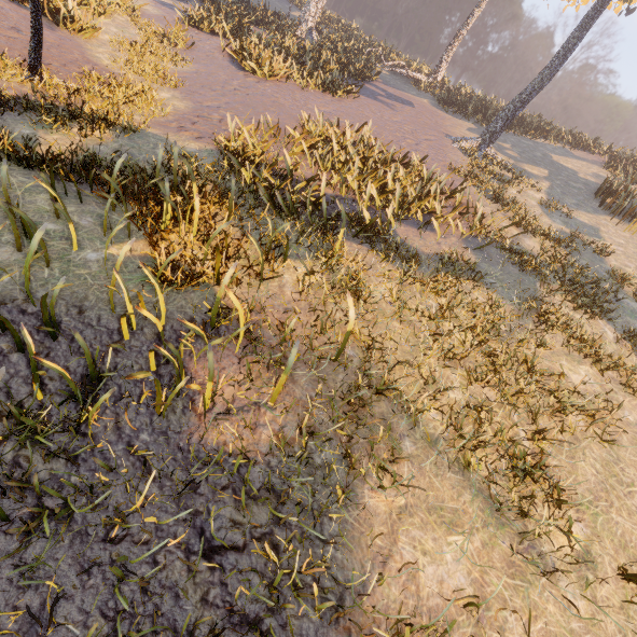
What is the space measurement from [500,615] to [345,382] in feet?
8.83

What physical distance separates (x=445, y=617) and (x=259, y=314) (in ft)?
12.9

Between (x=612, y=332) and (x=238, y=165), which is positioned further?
(x=612, y=332)

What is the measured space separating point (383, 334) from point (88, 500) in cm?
436

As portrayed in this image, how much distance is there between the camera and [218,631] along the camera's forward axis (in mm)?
2283

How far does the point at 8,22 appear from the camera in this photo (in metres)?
10.1

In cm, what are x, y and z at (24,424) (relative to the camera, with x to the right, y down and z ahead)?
(-265, 95, 303)

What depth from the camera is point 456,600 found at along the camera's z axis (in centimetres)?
305

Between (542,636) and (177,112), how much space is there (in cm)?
1309

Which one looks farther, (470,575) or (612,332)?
(612,332)

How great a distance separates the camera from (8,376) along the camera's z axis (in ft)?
11.0

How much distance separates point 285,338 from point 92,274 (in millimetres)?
2753

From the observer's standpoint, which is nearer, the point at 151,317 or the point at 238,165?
the point at 151,317

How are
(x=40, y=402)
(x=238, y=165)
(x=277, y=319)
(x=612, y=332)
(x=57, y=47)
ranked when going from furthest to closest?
(x=57, y=47) → (x=612, y=332) → (x=238, y=165) → (x=277, y=319) → (x=40, y=402)

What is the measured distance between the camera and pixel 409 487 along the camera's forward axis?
392 centimetres

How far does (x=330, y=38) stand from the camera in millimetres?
28380

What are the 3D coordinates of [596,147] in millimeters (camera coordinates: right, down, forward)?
(19007, -11735, 24278)

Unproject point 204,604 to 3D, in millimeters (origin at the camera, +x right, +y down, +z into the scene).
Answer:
(-904, 2248, 2657)

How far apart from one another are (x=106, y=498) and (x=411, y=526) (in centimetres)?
296

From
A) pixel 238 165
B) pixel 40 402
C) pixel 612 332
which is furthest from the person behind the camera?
pixel 612 332

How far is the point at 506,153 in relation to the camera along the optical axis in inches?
754

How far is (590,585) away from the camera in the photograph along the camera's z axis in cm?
375

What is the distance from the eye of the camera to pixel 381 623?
2936mm
